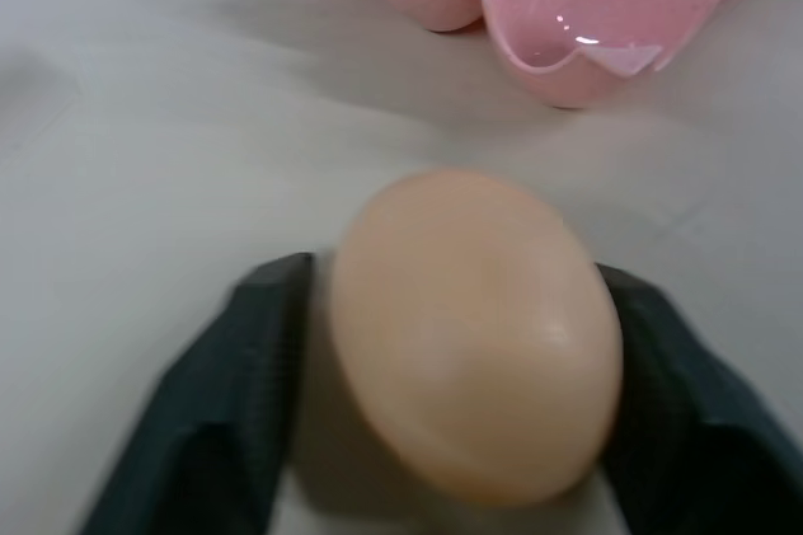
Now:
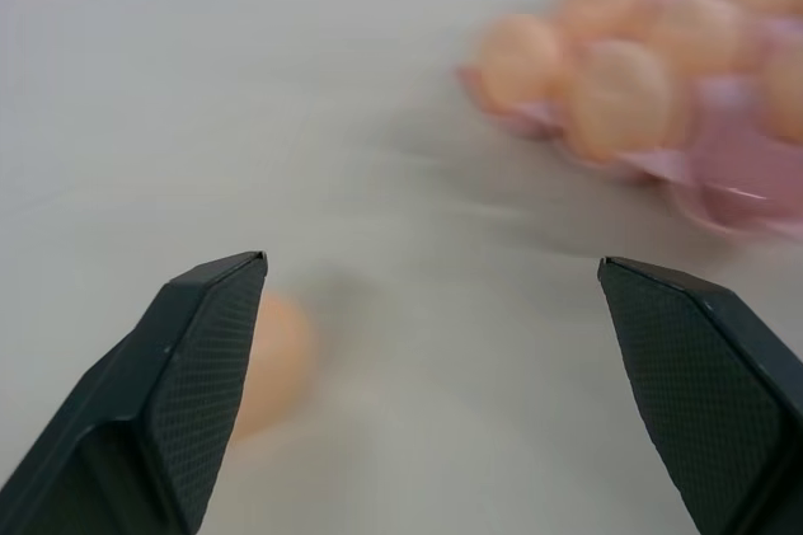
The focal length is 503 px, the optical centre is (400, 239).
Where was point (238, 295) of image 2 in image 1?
on the gripper
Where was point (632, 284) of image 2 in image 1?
on the gripper
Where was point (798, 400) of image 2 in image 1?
on the gripper
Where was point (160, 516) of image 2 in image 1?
on the gripper
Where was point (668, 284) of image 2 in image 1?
on the gripper
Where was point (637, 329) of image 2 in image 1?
on the gripper
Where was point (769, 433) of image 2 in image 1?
on the gripper
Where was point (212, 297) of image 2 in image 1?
on the gripper
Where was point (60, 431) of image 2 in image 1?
on the gripper
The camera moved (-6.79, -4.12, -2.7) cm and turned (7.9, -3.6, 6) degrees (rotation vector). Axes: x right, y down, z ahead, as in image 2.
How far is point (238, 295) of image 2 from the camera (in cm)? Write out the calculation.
In image 1: it moves with the camera, so can't triangulate
Depth by eye ≈ 8.4 cm
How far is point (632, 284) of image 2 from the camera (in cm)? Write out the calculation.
In image 1: it moves with the camera, so can't triangulate
Depth by eye ≈ 9.0 cm
